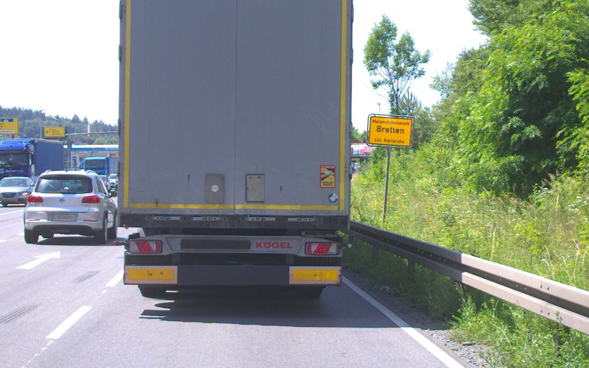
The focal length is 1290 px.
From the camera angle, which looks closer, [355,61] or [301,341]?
[301,341]

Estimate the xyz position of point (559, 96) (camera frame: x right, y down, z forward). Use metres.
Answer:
(5.85, -1.92, 28.56)

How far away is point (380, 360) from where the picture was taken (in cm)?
1108

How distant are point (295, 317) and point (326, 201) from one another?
4.70 ft

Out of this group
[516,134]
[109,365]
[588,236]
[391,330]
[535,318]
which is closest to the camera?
[109,365]

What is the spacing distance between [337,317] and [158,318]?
6.51ft

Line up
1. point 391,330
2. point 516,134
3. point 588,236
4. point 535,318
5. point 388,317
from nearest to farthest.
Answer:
point 535,318
point 391,330
point 388,317
point 588,236
point 516,134

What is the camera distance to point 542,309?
34.2 ft

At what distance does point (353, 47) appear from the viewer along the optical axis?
45.6 feet

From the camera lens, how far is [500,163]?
2813 cm

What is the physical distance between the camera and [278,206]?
13.8 m

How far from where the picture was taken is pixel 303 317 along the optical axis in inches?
565

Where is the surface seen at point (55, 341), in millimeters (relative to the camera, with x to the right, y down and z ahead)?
(-2246, 1469, 12042)

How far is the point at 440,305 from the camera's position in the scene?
46.9ft

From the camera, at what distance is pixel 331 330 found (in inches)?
525

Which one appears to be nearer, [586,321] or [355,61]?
[586,321]

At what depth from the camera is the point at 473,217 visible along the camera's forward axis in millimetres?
29263

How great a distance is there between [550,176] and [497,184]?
1.46 meters

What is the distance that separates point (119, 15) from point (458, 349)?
5006mm

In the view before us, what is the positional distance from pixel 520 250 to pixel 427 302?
23.0 ft

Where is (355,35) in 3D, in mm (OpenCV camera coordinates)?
(657, -1580, 13823)

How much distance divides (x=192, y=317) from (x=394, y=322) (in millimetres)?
2223

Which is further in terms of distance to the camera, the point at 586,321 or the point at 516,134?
the point at 516,134
